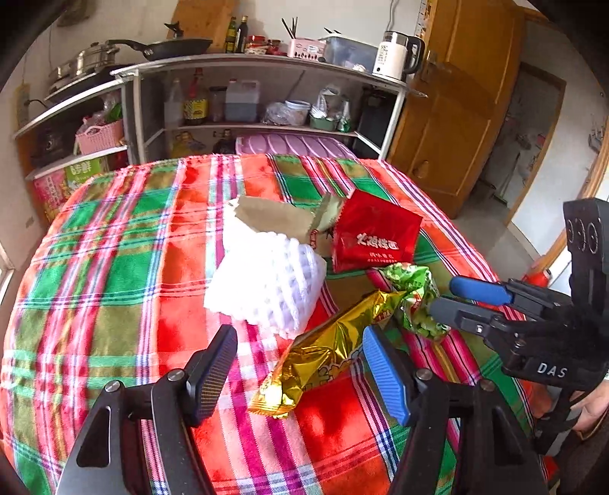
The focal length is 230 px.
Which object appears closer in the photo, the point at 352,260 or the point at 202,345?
the point at 202,345

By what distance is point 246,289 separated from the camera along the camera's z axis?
0.417 feet

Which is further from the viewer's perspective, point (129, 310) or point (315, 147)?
point (315, 147)

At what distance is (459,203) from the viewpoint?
135.3 centimetres

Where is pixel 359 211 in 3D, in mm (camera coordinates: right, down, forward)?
(49, -47, 191)

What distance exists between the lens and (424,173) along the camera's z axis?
1127 millimetres

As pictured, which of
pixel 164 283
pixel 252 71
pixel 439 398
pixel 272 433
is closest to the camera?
pixel 439 398

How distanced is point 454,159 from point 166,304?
59.88 inches

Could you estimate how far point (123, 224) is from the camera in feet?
0.643

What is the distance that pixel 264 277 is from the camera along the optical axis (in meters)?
0.128

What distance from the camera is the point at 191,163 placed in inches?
11.44

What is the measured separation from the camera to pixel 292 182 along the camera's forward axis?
0.946 feet

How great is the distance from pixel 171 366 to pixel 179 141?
3.908 ft

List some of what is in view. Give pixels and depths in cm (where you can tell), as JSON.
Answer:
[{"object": "white foam net", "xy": [267, 278]}, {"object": "wooden door", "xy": [457, 114], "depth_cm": 84.7}, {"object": "metal shelf", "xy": [267, 61]}, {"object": "gold wrapper", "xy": [331, 354], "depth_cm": 12.2}, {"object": "green wrapper", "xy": [413, 297], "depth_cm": 14.0}, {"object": "plaid tablecloth", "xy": [114, 274], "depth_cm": 15.4}]

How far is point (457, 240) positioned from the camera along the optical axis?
0.277m

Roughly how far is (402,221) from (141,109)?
91.3 centimetres

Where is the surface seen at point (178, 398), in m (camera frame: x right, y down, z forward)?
(-0.041, 0.044, 0.061)

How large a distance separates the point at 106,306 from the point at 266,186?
0.709 feet
